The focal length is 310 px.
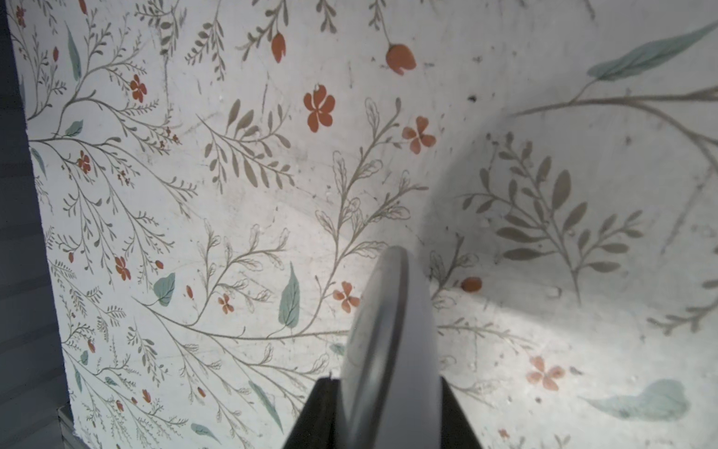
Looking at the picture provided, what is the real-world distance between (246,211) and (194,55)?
7.8 centimetres

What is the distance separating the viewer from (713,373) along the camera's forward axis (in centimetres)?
8.7

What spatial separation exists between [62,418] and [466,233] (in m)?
0.538

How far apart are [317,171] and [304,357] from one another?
0.309 ft

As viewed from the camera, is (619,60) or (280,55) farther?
(280,55)

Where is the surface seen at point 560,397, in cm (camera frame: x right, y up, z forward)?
(7.3, -5.8, 11.0)

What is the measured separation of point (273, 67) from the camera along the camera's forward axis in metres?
0.138

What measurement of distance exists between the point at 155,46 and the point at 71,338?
298mm

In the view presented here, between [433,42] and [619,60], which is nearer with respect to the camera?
[619,60]

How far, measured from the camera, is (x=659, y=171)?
0.082m

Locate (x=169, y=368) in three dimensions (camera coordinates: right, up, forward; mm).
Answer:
(-140, -99, 243)

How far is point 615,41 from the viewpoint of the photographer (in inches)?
3.19

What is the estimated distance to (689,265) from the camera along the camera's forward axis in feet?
0.275

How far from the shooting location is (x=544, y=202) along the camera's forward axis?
98 millimetres

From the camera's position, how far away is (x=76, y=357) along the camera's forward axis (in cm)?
32.7

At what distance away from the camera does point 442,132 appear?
0.358 ft

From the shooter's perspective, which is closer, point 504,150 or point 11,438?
point 504,150

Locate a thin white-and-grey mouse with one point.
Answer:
(390, 323)
